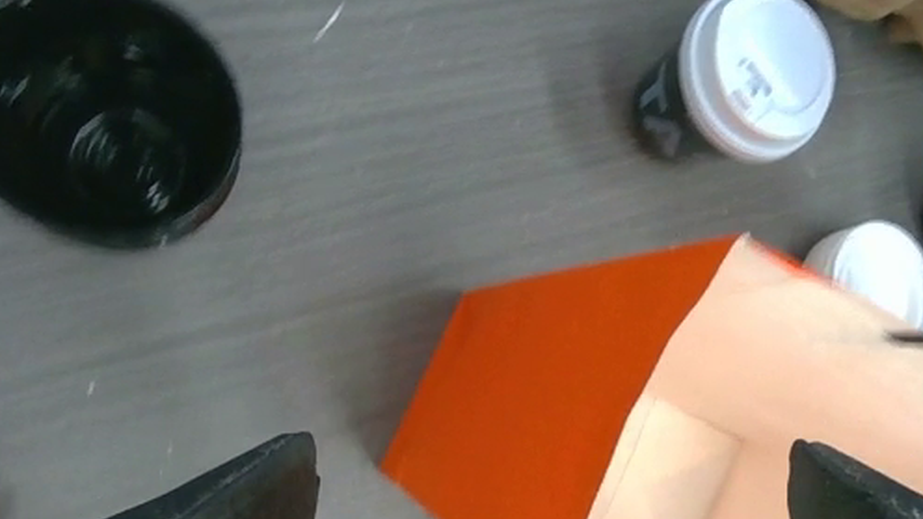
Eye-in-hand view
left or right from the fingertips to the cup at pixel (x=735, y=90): right
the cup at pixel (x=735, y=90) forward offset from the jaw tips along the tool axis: 27.6 cm
